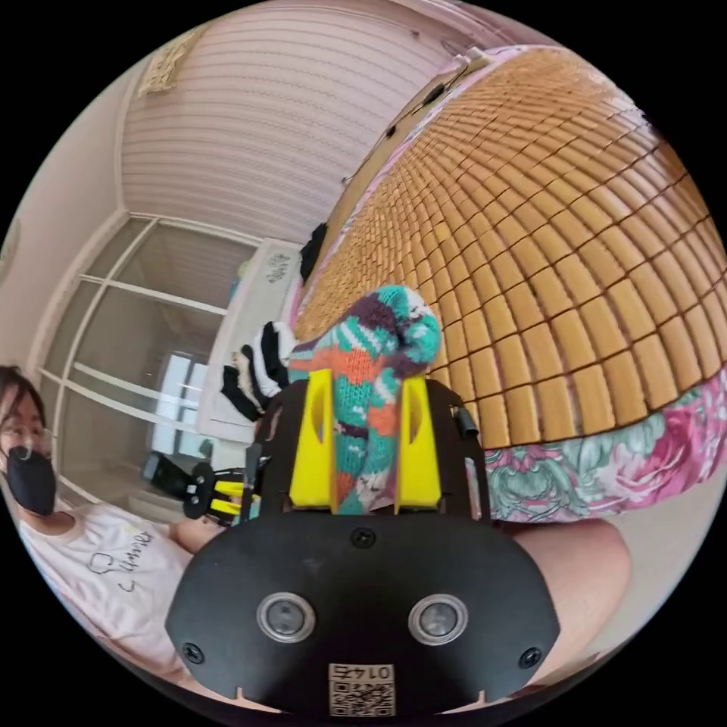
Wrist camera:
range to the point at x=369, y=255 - 48.8 centimeters.
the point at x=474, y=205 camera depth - 19.3 centimeters.
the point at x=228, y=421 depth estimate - 124.8 centimeters.
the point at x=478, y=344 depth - 16.9 centimeters.
